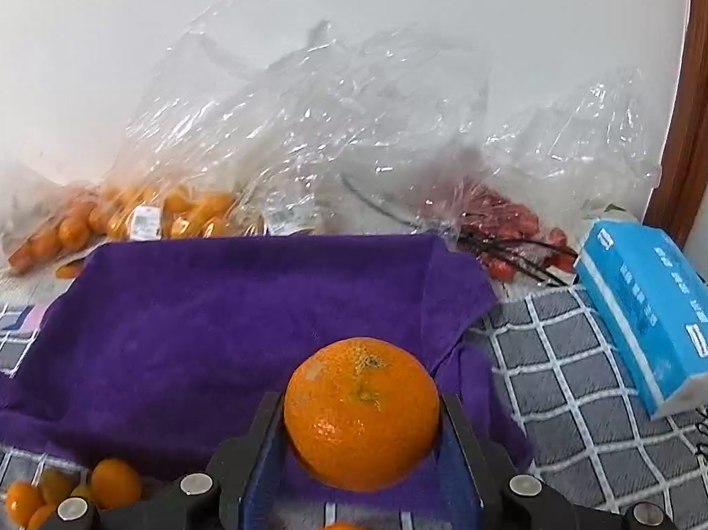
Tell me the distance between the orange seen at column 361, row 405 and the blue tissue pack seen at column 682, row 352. 23.5 centimeters
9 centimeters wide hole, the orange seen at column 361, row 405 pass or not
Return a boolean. True
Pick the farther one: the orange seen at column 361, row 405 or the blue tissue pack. The blue tissue pack
